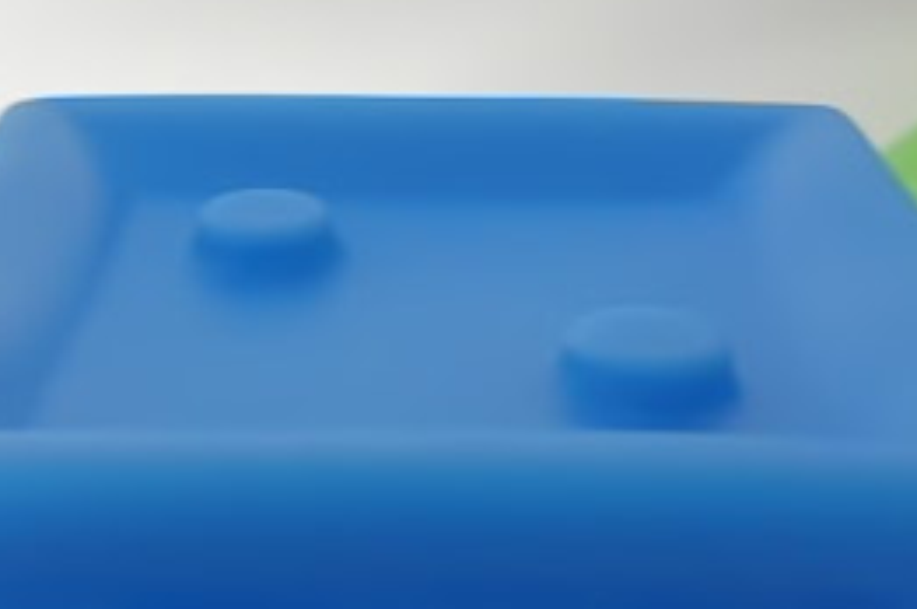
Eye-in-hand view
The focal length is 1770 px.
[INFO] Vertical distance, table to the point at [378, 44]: 0.000 m.
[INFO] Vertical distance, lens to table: 0.245 m.
